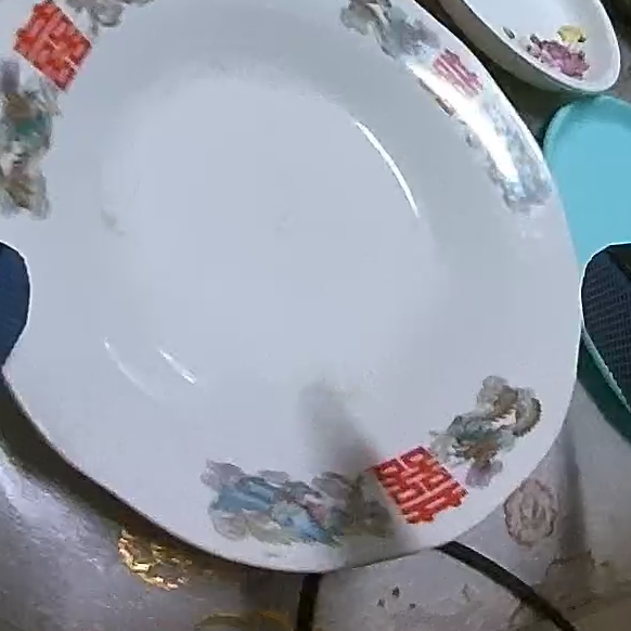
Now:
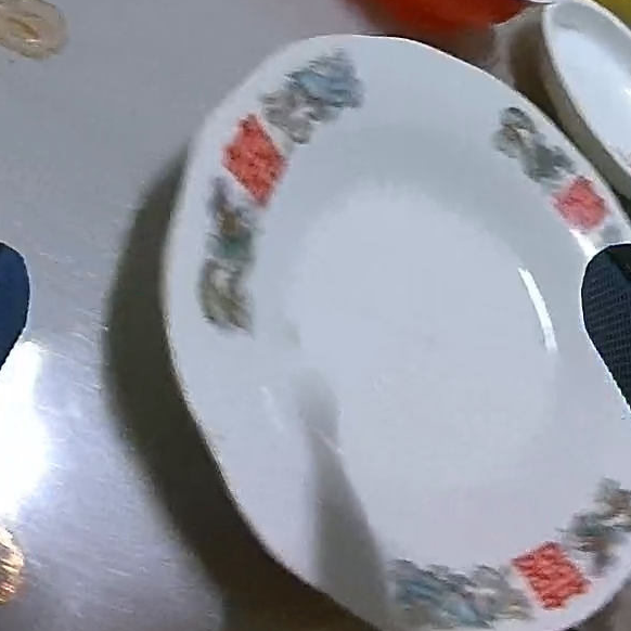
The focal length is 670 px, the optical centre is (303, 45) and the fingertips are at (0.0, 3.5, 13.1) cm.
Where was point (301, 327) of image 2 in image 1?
[120, 211]
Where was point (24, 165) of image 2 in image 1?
out of view
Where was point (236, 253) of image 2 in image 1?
[28, 135]
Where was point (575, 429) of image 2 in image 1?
[455, 316]
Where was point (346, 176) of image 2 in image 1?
[171, 58]
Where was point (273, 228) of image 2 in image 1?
[73, 110]
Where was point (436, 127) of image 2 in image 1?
[273, 5]
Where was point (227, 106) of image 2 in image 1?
out of view
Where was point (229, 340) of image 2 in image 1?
[13, 222]
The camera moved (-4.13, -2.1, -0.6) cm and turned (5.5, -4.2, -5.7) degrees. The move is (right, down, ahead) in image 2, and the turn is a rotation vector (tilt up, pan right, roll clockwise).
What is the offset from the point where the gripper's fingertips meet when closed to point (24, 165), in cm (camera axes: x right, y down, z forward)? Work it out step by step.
Match in image 1: out of view, so can't triangulate
Depth ≈ 17.4 cm
Right of the camera ≈ -7.8 cm
Down from the camera ≈ 3.4 cm
Offset = (right, down, depth) − fingertips = (-7.8, 3.4, 17.4) − (0.0, 3.5, 13.1) = (-7.8, -0.1, 4.3) cm
Between the fingers? no
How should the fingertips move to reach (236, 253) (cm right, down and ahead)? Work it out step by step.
Match in image 1: (28, 135)
Lens distortion: too large to triangulate
Depth ≈ 15.8 cm
Right of the camera ≈ -1.6 cm
Down from the camera ≈ 5.1 cm
Offset = (right, down, depth) − fingertips = (-1.6, 5.1, 15.8) − (0.0, 3.5, 13.1) = (-1.6, 1.6, 2.7) cm
Between the fingers? no
